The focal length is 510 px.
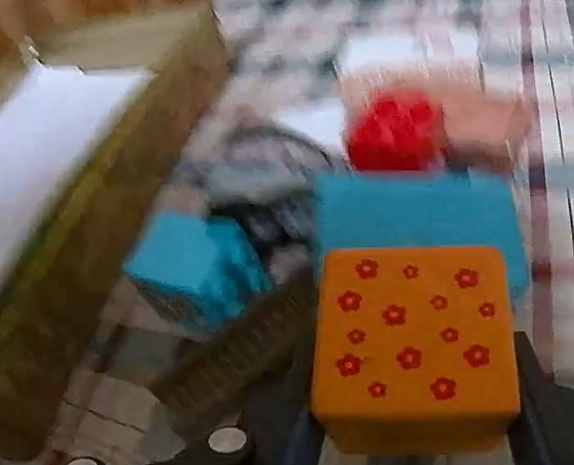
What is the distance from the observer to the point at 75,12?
25.55 inches

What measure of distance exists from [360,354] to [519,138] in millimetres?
149

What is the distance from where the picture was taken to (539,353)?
0.470 feet

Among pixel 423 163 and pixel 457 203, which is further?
pixel 423 163

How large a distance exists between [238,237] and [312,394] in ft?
0.313

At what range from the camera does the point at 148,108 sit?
24.5 cm

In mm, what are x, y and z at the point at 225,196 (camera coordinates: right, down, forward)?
(-22, -12, 176)

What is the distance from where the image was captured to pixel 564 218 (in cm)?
17.6

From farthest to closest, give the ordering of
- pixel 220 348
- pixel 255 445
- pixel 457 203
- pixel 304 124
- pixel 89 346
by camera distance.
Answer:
pixel 304 124 → pixel 89 346 → pixel 220 348 → pixel 457 203 → pixel 255 445

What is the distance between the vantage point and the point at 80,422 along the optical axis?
0.177m

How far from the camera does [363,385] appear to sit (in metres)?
0.089

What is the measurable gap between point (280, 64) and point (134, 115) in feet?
0.434

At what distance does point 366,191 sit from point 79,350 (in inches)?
5.51

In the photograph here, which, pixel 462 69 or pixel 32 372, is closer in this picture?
pixel 32 372

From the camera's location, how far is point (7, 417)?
6.14 inches

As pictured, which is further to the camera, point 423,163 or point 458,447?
point 423,163

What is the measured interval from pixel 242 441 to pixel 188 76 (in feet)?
0.791

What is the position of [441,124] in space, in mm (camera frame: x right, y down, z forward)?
(61, -43, 192)

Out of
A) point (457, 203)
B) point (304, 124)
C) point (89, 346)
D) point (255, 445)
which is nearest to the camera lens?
point (255, 445)

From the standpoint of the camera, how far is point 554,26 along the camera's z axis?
0.906ft

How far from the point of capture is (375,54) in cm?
25.7

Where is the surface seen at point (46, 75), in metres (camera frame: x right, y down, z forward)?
(-0.212, -0.126, 0.380)

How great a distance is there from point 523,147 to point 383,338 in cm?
16.1
